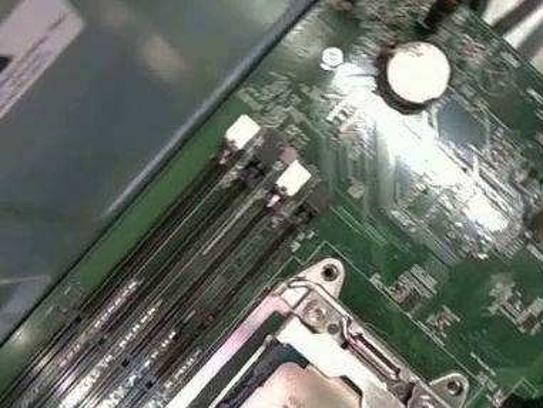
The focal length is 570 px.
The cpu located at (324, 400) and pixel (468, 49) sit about 125 millimetres from each other.
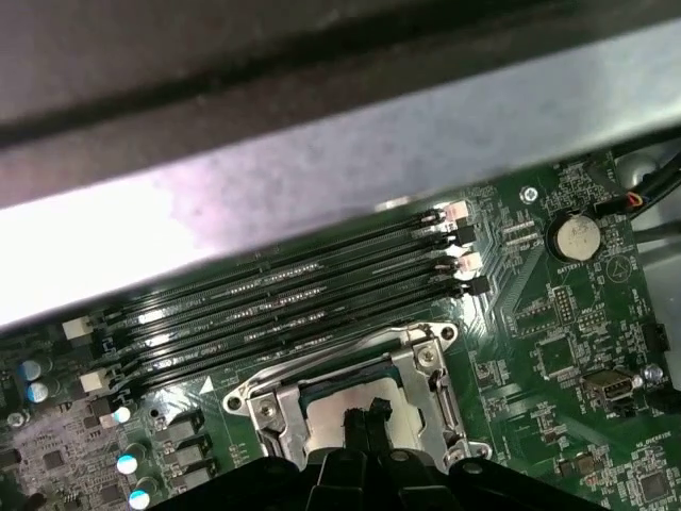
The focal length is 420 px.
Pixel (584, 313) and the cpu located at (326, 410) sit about 124 millimetres from each other.
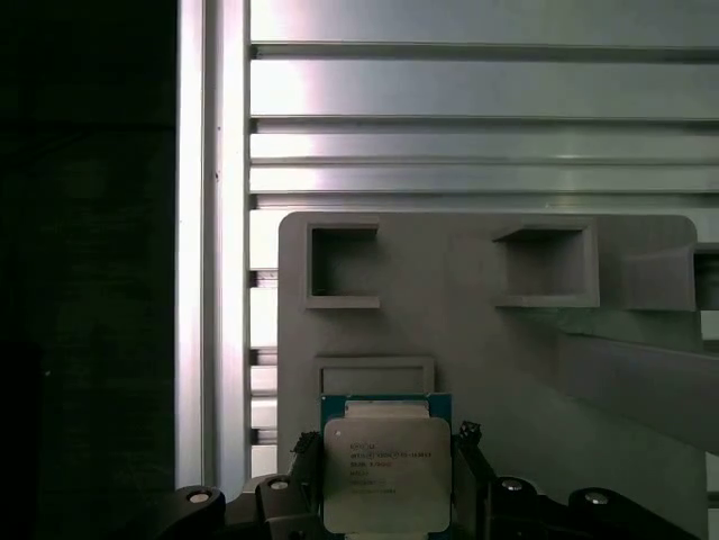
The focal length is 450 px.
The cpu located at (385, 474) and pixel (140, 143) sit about 1130 millimetres from each other.
